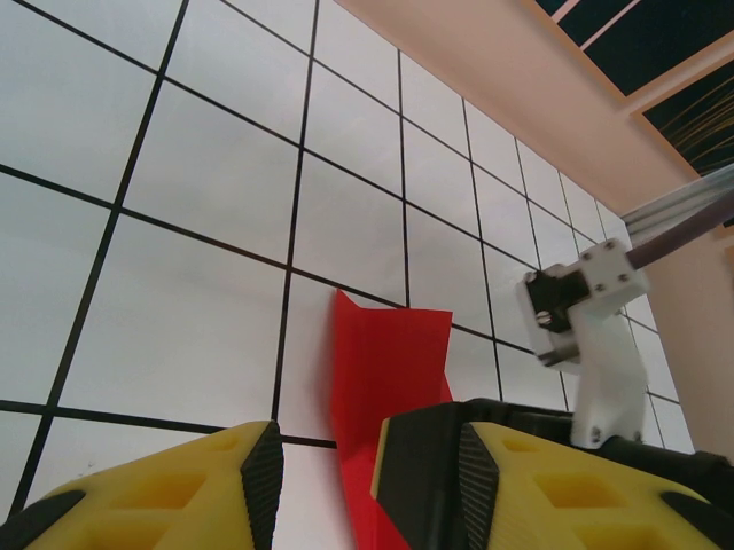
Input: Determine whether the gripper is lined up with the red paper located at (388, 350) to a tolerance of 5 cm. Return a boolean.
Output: false
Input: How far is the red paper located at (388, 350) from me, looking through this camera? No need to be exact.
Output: 28 cm, roughly.
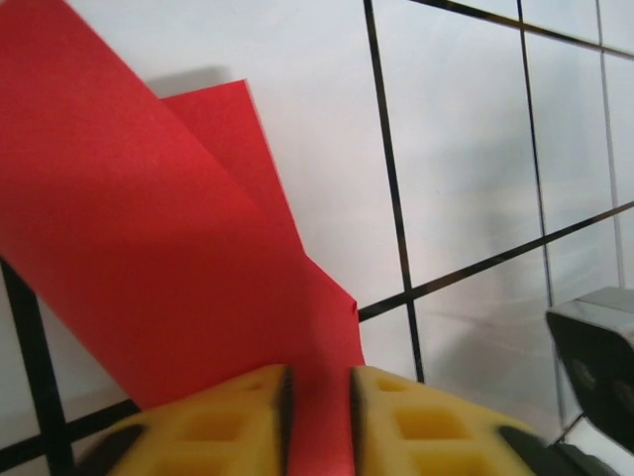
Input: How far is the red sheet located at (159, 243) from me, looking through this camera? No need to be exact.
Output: 8 cm, roughly.
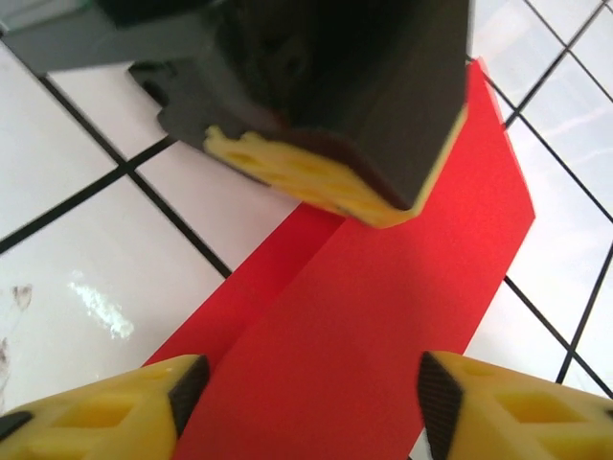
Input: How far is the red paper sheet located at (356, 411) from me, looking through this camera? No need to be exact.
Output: 13 cm, roughly.
